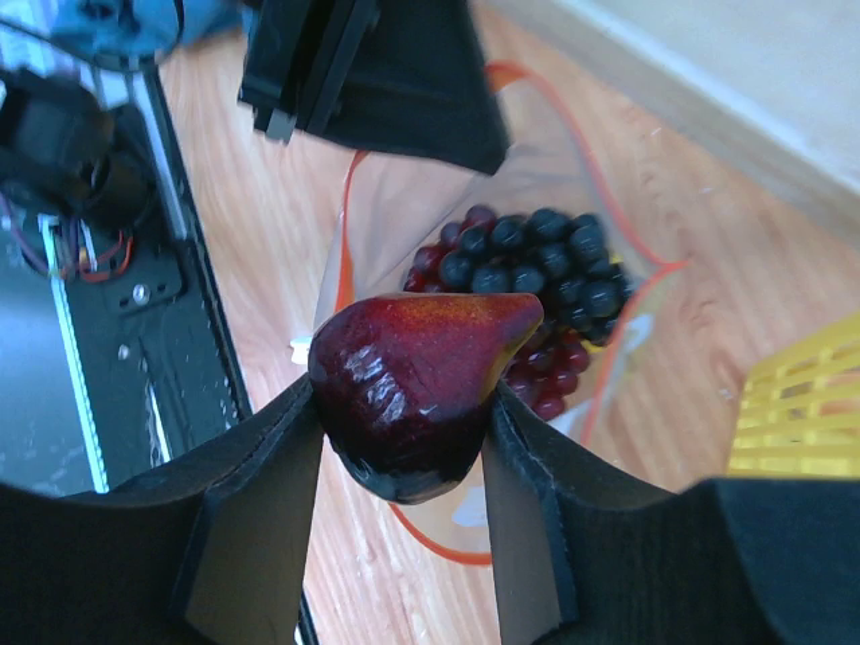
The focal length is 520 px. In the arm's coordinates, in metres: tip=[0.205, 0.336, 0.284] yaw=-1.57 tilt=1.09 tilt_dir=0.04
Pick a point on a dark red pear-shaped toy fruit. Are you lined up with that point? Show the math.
Dark red pear-shaped toy fruit: at (407, 366)
Going straight down, the gripper lands at: (403, 387)
Offset right in the image ≈ 0.004 m
Offset up in the image ≈ 0.001 m
Image right, in the arm's axes = (cos(yaw), sin(yaw)) = (cos(-1.57), sin(-1.57)) = (0.001, -1.000)
Image up, in the arm's axes = (-sin(yaw), cos(yaw)) = (1.000, 0.001)
Move = offset right × image right + offset up × image up = 0.004 × (0.001, -1.000) + 0.001 × (1.000, 0.001) = (0.001, -0.004) m
Target = tip + move = (0.205, 0.336) + (0.001, -0.004) = (0.206, 0.332) m
Distance to move = √(0.001² + (-0.004)²) = 0.004 m
Lined up (within 0.02 m)? 0.004 < 0.02, so yes
